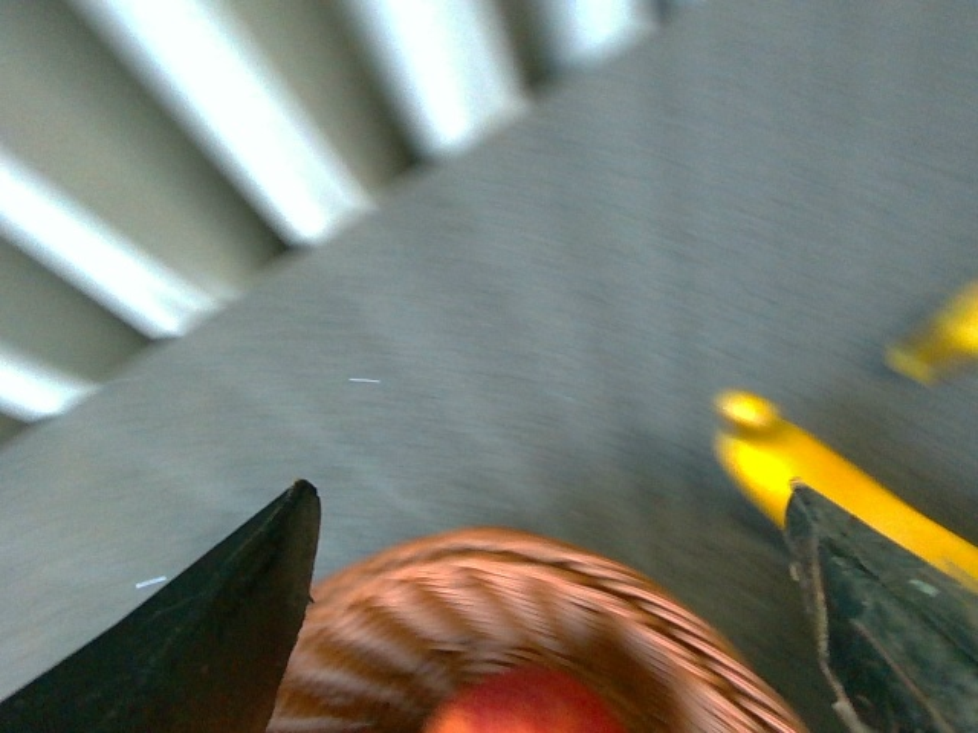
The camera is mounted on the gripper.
Query: Give me the in-plane correction for aiming the gripper at the apple basket @ <439, 611>. Use inches.
Result: left: 1.1 in, then down: 5.7 in
Query: Along the tool's pointing axis, how far past the tip is the apple basket @ <439, 611>? Use inches.
Result: around 3.7 in
Query: how much left or right till im lined up with the curved banana @ <766, 451>
Use inches.
Result: right: 3.8 in
Query: Tell me the distance from the viewpoint to the curved banana @ <766, 451>. Use inches.
Result: around 9.0 in
